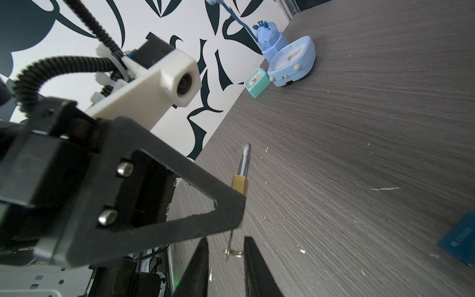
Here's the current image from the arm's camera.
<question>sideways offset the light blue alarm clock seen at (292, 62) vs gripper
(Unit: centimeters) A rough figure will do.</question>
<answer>Roughly 14 cm to the right for the light blue alarm clock seen at (292, 62).</answer>
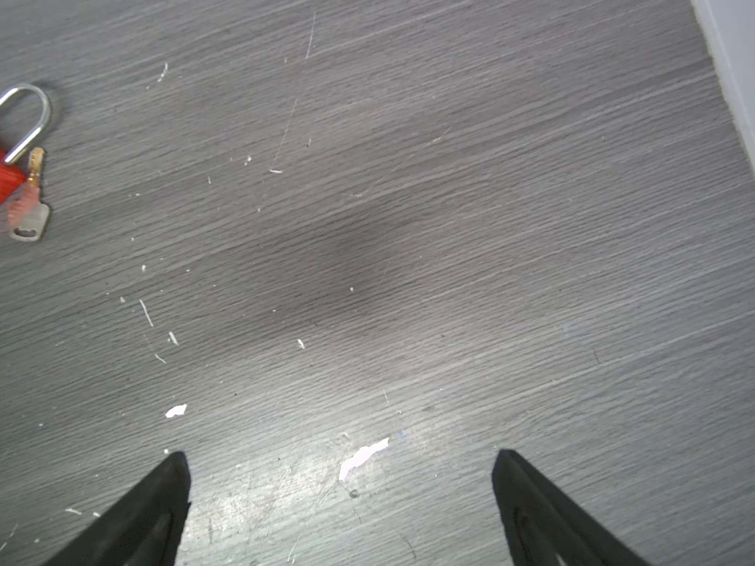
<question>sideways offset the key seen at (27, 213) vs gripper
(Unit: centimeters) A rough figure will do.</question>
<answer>Roughly 19 cm to the left for the key seen at (27, 213).</answer>
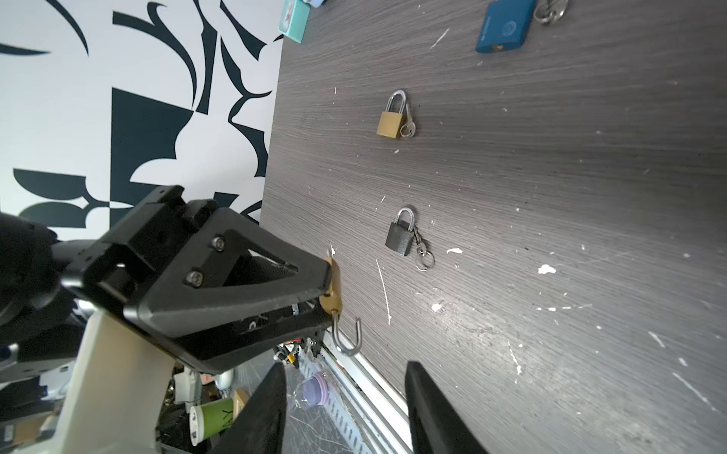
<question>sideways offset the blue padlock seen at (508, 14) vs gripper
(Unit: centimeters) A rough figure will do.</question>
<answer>Roughly 14 cm to the right for the blue padlock seen at (508, 14).</answer>
